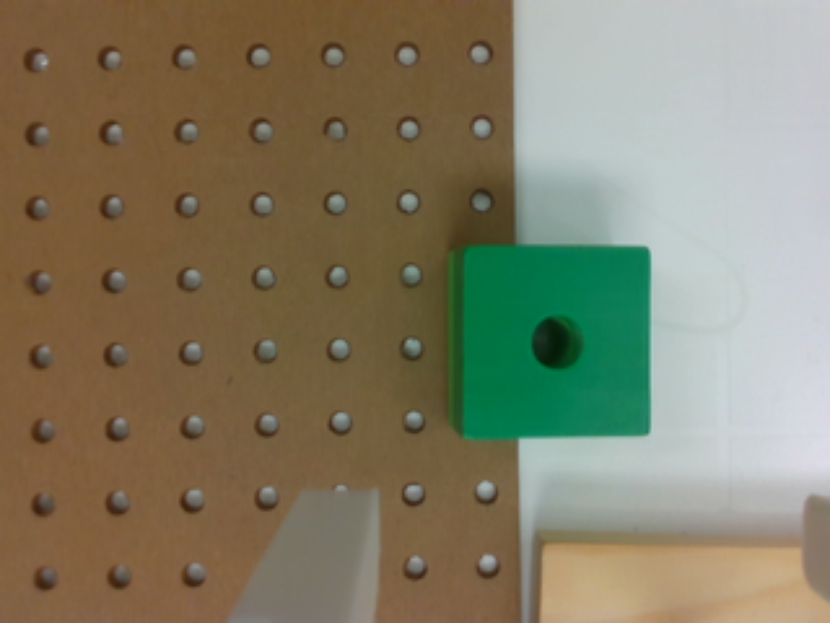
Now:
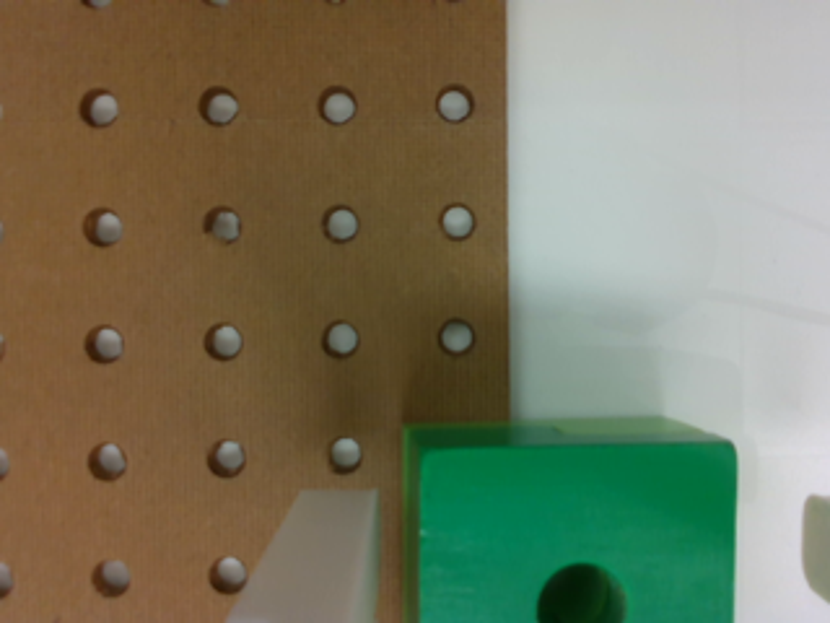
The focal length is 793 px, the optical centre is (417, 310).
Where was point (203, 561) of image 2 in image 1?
[323, 341]
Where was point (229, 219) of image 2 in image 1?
[338, 127]
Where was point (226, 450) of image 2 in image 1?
[337, 272]
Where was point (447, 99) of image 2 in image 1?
[475, 51]
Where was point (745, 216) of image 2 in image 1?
[663, 124]
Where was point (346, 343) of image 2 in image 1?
[411, 205]
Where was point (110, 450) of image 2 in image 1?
[264, 271]
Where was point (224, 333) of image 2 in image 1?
[335, 199]
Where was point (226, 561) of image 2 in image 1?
[337, 343]
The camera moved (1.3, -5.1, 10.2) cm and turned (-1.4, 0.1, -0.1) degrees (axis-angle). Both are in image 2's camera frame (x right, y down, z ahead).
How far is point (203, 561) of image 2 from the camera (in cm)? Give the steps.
Same point in image 1: (323, 341)
Lens distortion: small
Corrected for the turn = (323, 341) rotated by (1.4, -0.1, 0.1) degrees = (322, 321)
Parallax in y = 321 - 561 = -240 px
Pixels from centre = 321 - 310 = 11 px
Depth = (focal length × move down - pixels from centre × move ahead) / parallax = (793 × (-5.1) - 11 × 10.2) / (-240) = (-4044.3 - 112.2) / (-240) = -4156.5 / (-240) = 17.3 cm
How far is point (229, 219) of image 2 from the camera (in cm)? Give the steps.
Same point in image 1: (338, 127)
Lens distortion: small
Corrected for the turn = (338, 127) rotated by (1.4, -0.1, 0.1) degrees = (336, 106)
Parallax in y = 106 - 219 = -113 px
Pixels from centre = 106 - 310 = -204 px
Depth = (focal length × move down - pixels from centre × move ahead) / parallax = (793 × (-5.1) - (-204) × 10.2) / (-113) = (-4044.3 - (-2080.8)) / (-113) = -1963.5 / (-113) = 17.4 cm
